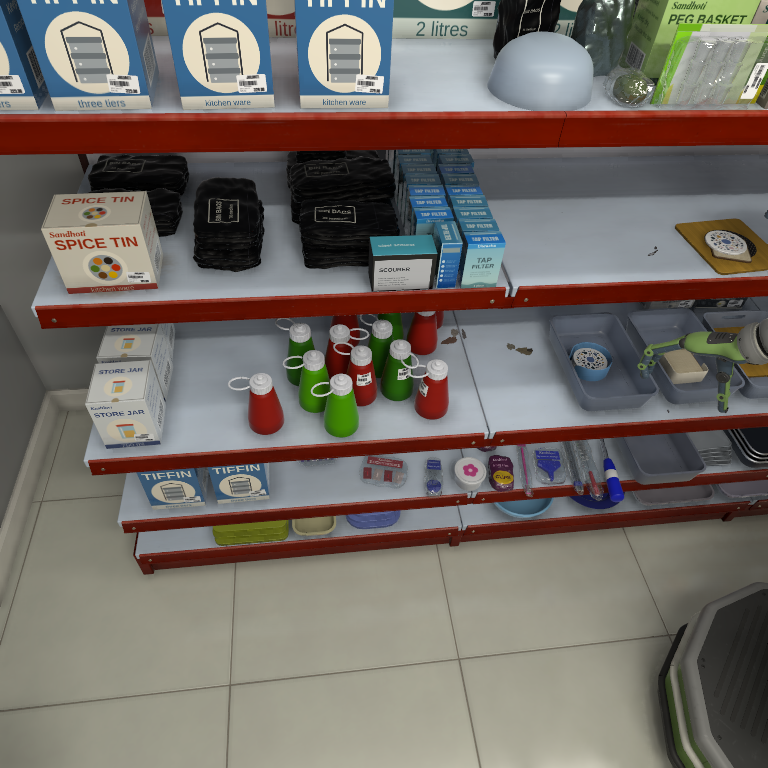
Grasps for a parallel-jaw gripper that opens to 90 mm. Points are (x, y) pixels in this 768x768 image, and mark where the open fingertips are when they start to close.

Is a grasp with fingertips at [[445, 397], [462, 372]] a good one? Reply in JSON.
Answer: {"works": false, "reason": "misses"}

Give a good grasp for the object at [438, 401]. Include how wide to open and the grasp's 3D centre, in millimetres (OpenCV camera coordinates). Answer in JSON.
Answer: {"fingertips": [[421, 374], [450, 378]], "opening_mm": 67, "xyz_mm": [115, -17, 1349]}

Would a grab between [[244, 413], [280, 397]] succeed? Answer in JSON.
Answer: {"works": false, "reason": "slips"}

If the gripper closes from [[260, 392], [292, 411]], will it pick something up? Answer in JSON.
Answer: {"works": false, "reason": "finger_hits_object"}

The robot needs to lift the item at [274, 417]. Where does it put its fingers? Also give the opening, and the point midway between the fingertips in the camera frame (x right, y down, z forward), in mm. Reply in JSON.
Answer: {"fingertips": [[245, 393], [277, 388]], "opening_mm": 67, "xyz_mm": [-261, 15, 1296]}

